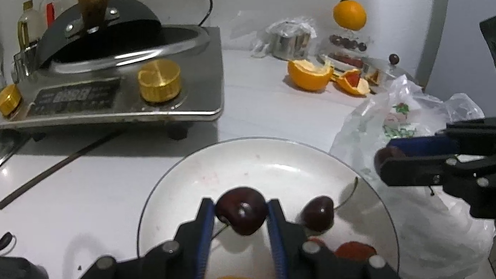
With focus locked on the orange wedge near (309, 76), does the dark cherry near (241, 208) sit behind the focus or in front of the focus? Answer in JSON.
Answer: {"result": "in front of the focus"}
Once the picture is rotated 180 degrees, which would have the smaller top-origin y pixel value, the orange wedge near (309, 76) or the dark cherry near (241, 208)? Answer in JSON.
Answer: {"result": "the dark cherry"}
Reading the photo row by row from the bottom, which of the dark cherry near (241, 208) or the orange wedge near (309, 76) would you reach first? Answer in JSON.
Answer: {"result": "the dark cherry"}
